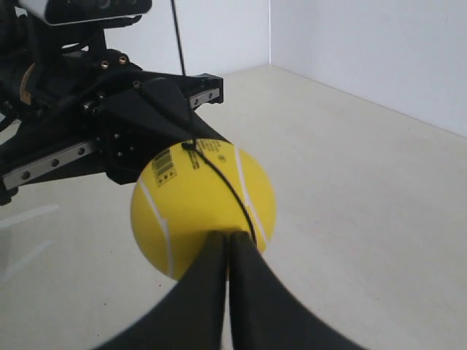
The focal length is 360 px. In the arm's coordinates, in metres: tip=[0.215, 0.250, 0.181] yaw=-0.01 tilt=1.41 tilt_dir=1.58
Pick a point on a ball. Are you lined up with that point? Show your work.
Ball: at (200, 211)
Where the gripper would land if lowered vertically: (230, 255)
Offset right in the picture ~ -0.009 m
Offset up in the picture ~ 0.004 m
Picture right, in the arm's axes = (cos(yaw), sin(yaw)) = (cos(-0.01), sin(-0.01)) = (1.000, -0.010)
Picture up, in the arm's axes = (-sin(yaw), cos(yaw)) = (0.010, 1.000)
Move = offset right * picture right + offset up * picture up = -0.009 * (1.000, -0.010) + 0.004 * (0.010, 1.000) = (-0.009, 0.004) m
Target = tip + move = (0.215, 0.250) + (-0.009, 0.004) = (0.206, 0.254) m
Length of the move = sqrt((-0.009)**2 + 0.004**2) = 0.010 m
Lined up (within 0.02 m)? 0.010 < 0.02, so yes
